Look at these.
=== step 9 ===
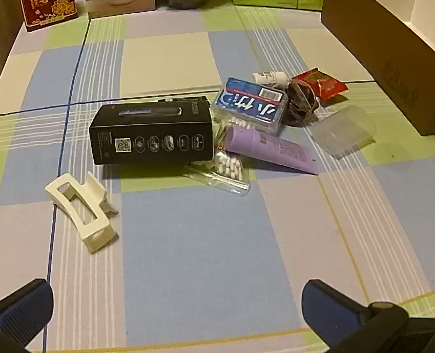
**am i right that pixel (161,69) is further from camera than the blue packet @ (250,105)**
Yes

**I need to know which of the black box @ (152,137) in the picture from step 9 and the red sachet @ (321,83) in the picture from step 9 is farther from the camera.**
The red sachet

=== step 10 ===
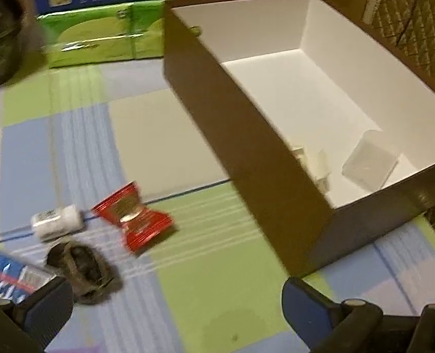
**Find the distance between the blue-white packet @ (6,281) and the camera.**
279 mm

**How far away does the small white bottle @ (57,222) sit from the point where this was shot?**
343 mm

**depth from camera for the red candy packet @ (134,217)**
350 mm

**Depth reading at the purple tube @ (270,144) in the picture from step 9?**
414 mm

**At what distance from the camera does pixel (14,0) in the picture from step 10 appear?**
440 mm

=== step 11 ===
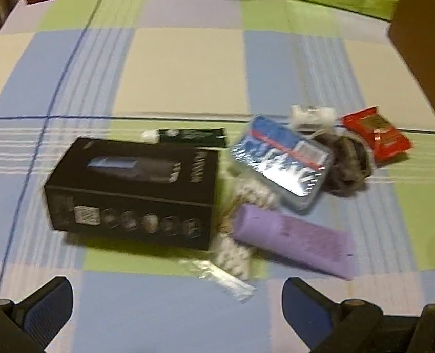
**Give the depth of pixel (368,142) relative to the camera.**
388 mm

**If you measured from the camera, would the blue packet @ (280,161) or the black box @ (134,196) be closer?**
The black box

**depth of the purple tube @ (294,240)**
286 mm

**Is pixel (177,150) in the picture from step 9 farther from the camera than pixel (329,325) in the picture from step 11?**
Yes

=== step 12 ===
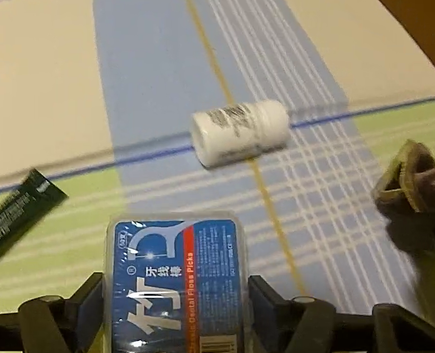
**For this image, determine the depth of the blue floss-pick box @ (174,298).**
130 mm

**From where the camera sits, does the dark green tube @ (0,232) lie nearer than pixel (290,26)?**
Yes

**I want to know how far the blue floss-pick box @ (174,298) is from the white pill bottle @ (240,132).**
91 mm

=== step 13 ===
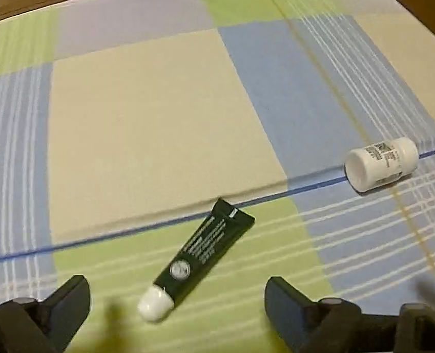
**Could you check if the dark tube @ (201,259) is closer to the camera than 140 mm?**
No

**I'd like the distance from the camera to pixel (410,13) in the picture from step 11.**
462 mm

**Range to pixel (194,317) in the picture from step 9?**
309 mm

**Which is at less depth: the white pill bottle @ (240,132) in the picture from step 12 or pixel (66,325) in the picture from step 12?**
Pixel (66,325) in the picture from step 12

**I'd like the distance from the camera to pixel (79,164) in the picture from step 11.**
283 mm

